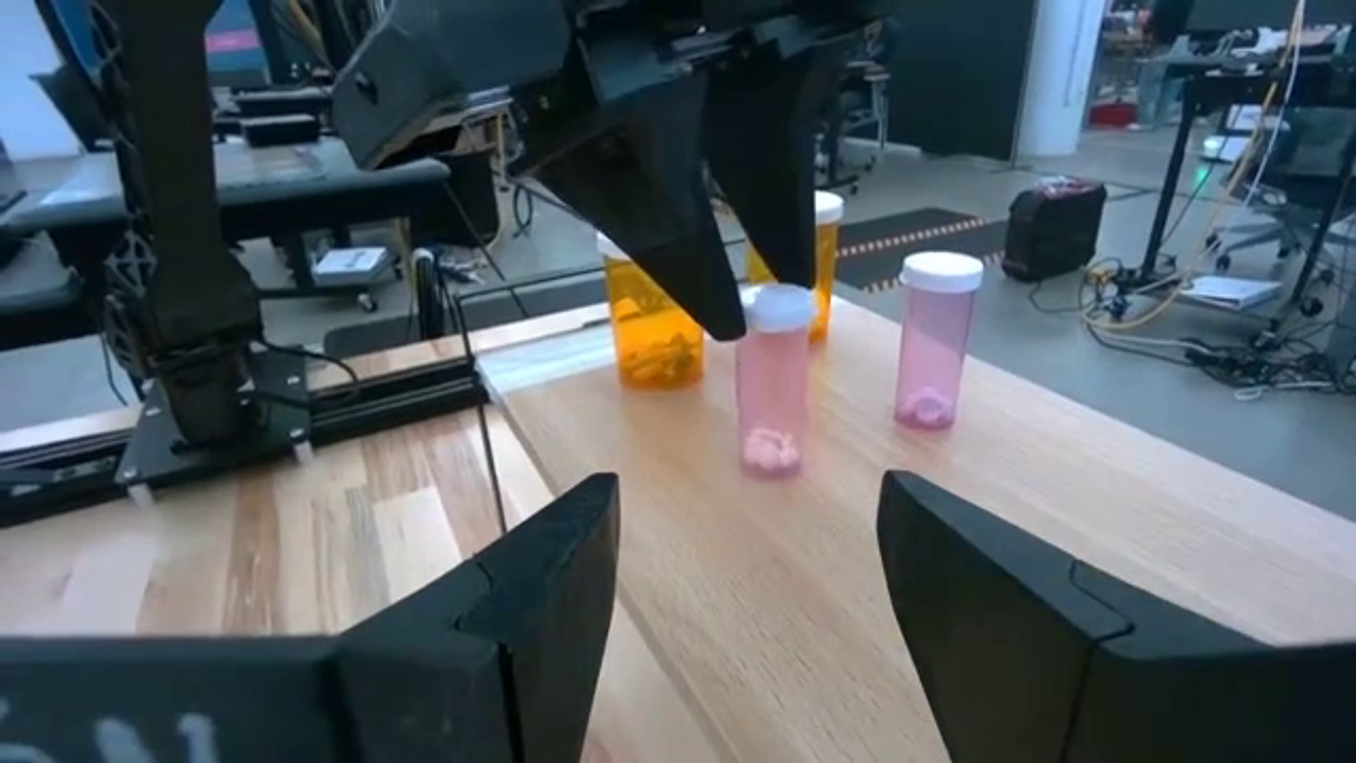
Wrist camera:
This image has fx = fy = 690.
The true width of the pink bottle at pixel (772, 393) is 1 inch.
